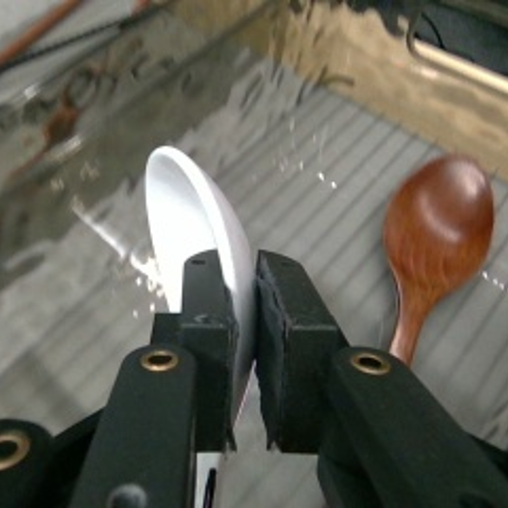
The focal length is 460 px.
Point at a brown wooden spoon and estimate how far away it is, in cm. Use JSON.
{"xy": [439, 240], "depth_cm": 18.0}
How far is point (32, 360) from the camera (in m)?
0.186
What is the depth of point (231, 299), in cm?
8.9
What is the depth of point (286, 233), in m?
0.209
